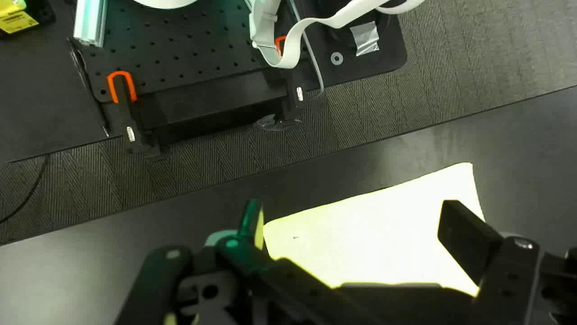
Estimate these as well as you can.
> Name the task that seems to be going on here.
Possibly handling or folding a cloth.
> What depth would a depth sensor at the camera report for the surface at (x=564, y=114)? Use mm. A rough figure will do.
576
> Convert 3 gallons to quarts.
3 gallons is equal to 12 quarts.
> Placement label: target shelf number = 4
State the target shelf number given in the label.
The target shelf number is 4.
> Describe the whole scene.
A pale yellow, cloth-like sheet lies on a dark tabletop, with black gripper parts in the foreground. Across a strip of grey floor is another dark surface holding a black perforated board, orange-and-black clamps and a white ribbon-like strip.
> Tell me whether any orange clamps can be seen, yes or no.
Yes, near the top.
